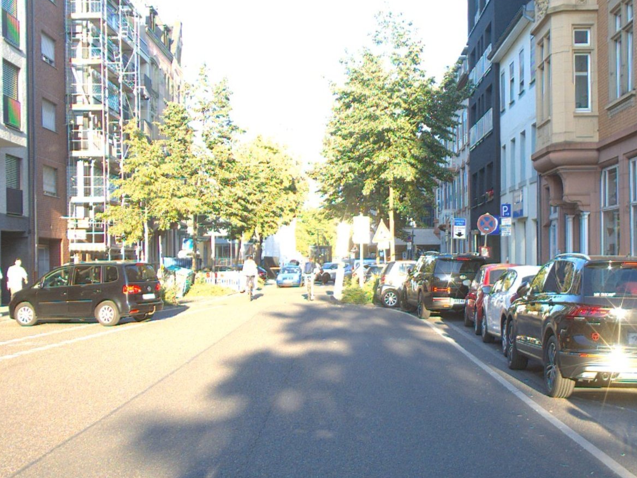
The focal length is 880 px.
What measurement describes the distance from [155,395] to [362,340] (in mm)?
7766

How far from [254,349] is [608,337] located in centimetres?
789

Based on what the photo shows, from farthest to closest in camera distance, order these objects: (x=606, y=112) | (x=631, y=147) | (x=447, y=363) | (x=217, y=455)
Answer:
(x=606, y=112), (x=631, y=147), (x=447, y=363), (x=217, y=455)

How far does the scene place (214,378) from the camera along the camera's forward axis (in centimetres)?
1203

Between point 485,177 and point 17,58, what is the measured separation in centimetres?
2187

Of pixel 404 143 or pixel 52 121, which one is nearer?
pixel 404 143

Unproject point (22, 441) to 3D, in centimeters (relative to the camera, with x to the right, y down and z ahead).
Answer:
(-263, 172, 795)

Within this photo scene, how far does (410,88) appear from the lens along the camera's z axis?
34.3m

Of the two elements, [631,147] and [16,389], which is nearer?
[16,389]

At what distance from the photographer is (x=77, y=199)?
137ft

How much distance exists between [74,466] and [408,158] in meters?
28.6

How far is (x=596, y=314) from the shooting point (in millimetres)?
9539

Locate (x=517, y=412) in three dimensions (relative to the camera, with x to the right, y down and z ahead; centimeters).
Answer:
(213, 177, 932)

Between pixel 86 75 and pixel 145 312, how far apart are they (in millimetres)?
22568

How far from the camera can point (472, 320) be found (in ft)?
68.5

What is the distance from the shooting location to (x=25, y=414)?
9476mm

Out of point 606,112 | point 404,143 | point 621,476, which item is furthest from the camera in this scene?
point 404,143

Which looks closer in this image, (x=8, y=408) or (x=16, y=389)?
(x=8, y=408)

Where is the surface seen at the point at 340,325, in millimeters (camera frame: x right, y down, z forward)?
(545, 2043, 21661)

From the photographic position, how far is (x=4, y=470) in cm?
679

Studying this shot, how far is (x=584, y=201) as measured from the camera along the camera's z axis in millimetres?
24563

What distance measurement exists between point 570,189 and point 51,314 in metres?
14.6

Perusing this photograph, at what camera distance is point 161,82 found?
6352 centimetres
